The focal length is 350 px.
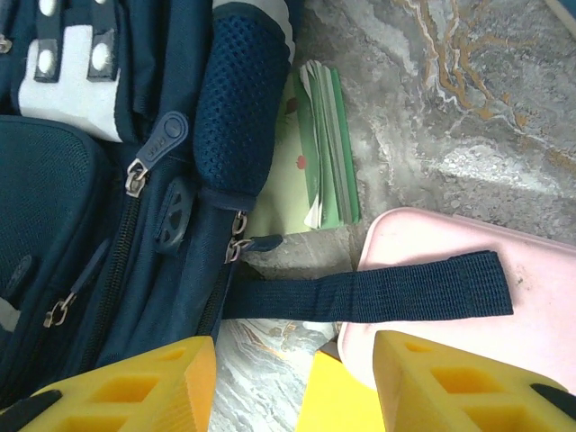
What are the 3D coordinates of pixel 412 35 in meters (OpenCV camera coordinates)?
(0.064, -0.094, 0.182)

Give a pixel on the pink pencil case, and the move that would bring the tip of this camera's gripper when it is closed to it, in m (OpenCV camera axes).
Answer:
(450, 243), offset (0.066, -0.024, 0.053)

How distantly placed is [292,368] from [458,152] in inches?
6.28

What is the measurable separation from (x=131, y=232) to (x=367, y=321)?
4.84 inches

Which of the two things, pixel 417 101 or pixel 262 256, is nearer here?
pixel 417 101

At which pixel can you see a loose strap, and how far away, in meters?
(378, 286), 0.159 meters

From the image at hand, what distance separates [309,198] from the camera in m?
0.197

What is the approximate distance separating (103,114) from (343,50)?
0.139 metres

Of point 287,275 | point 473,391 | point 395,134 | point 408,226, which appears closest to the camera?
point 473,391

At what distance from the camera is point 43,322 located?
17.5 cm

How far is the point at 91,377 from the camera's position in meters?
0.069

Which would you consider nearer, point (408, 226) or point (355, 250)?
point (408, 226)

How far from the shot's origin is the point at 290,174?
203mm

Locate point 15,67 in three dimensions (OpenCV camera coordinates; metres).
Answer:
(-0.179, -0.097, 0.227)

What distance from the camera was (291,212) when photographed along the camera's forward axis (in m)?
0.203

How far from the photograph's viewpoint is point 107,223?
0.622 ft

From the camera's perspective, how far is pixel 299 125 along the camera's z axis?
0.198 metres

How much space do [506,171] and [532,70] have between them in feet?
0.149

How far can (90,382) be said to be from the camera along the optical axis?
0.221ft
